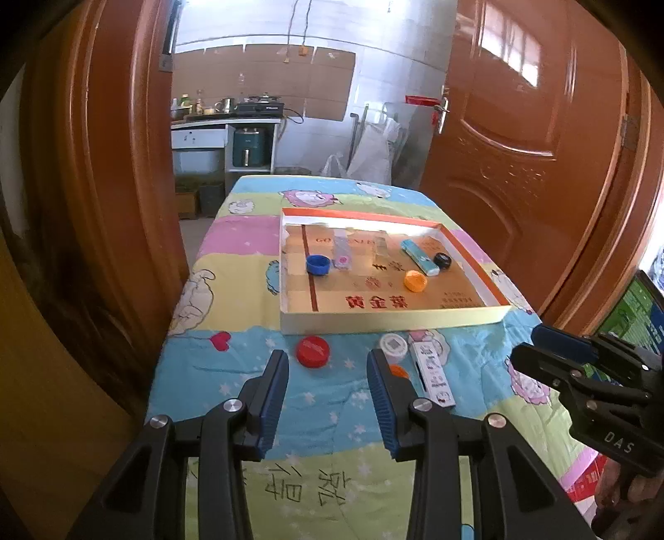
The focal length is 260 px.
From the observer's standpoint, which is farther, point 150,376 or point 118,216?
point 150,376

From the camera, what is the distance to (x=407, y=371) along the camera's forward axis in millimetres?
231

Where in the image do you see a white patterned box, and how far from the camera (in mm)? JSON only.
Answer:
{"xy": [434, 374], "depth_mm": 220}

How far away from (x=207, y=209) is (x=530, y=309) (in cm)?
195.8

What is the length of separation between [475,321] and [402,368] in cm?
13.6

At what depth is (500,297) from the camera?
305 mm

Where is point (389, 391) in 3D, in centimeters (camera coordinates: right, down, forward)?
(2.2, 3.7, 8.7)

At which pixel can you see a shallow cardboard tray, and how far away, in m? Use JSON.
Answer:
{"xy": [394, 322], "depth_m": 0.256}

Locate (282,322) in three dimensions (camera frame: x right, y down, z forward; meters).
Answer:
(-0.044, 0.030, 0.231)

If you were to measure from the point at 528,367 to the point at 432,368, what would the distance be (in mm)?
114

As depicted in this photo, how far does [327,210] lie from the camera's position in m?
0.403

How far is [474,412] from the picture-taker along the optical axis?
0.199 meters

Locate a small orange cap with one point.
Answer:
(399,371)

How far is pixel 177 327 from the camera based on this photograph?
0.223m

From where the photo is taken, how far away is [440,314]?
0.849 ft

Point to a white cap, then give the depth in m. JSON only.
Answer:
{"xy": [393, 347], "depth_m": 0.238}

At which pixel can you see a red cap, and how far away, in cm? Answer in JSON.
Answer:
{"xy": [312, 351], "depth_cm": 22.2}

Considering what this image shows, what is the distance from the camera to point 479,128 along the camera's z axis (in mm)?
671

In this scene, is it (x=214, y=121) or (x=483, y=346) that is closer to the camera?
(x=483, y=346)

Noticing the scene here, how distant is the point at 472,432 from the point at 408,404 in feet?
0.082

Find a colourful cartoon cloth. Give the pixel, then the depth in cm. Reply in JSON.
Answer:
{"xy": [332, 424], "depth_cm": 18.4}

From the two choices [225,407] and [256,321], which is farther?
[256,321]

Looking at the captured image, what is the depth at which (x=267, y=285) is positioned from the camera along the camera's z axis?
0.293m
